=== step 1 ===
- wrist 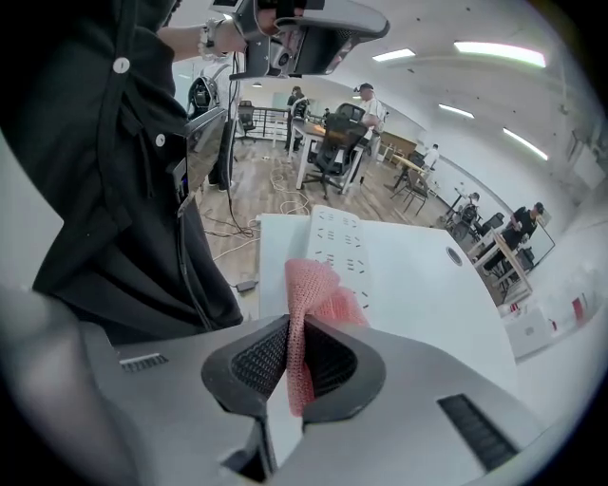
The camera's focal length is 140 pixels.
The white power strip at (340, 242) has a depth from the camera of 190 mm.
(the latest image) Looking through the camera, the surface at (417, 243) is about 291 mm away.
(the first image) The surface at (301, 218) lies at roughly 255 mm from the camera.
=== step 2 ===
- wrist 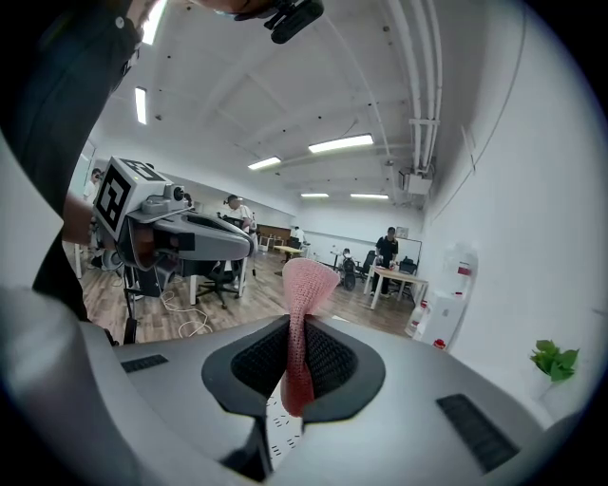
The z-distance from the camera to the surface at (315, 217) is 6492 mm.
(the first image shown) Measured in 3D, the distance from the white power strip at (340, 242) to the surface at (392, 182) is 4372 mm.
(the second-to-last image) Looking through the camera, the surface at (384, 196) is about 2493 mm away.
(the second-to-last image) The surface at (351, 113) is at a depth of 1152 mm.
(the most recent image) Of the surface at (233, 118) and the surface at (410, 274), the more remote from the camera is the surface at (410, 274).
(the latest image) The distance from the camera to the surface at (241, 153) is 4147 mm.
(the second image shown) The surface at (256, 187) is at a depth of 5244 mm.
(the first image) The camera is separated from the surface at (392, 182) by 3393 mm.
